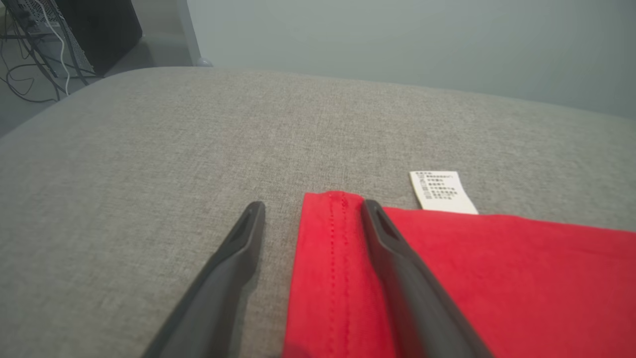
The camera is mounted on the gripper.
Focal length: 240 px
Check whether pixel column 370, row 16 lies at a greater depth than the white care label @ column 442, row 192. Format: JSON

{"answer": true}

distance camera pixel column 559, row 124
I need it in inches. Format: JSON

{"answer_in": 7}

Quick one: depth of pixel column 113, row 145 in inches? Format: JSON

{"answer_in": 6}

